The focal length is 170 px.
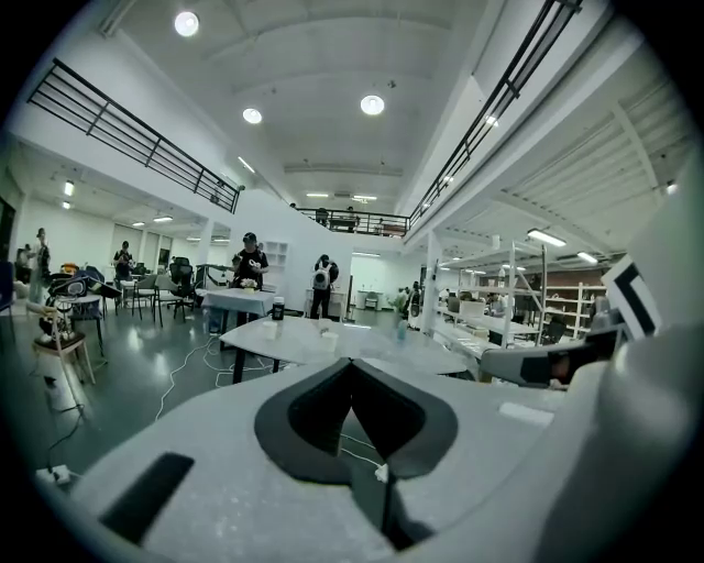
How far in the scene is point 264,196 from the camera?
4.526m

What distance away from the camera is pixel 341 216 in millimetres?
6318

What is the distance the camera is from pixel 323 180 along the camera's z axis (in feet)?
24.950

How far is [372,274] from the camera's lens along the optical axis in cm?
645.6

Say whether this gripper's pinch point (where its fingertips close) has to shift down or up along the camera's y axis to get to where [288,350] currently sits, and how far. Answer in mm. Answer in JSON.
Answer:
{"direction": "down", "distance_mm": 261}

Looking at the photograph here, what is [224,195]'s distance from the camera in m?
4.127

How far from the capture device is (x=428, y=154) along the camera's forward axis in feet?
13.457

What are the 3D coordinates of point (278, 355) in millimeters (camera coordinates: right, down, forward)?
(-289, 312, 594)

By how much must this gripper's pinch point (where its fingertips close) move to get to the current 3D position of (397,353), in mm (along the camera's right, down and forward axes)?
(215, 318, 642)

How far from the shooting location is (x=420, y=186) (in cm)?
583.1

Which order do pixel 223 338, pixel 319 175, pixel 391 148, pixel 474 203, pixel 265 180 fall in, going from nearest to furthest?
pixel 223 338, pixel 474 203, pixel 391 148, pixel 265 180, pixel 319 175

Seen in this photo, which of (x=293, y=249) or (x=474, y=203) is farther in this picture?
(x=293, y=249)

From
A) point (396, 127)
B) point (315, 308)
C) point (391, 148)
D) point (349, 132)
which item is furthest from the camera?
point (391, 148)

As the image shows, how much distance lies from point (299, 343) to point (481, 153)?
2.837 metres

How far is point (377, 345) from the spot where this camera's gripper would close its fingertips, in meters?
0.798

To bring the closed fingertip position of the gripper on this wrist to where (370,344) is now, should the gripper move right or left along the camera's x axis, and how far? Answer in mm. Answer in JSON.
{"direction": "right", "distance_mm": 90}

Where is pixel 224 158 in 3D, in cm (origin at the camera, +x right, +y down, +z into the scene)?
(-428.3, -401.3, 409.2)

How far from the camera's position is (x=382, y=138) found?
4.776m

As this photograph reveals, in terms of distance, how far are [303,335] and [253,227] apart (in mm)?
4767

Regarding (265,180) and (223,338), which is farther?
(265,180)

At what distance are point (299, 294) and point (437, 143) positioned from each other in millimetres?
5632

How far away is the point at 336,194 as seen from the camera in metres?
8.304

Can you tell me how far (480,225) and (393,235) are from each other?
3.256m

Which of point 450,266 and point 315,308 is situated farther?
point 315,308

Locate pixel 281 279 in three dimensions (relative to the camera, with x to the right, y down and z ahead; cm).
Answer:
(-185.7, 6.8, 418.0)

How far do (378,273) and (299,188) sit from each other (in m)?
6.292

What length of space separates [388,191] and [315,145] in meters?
4.291
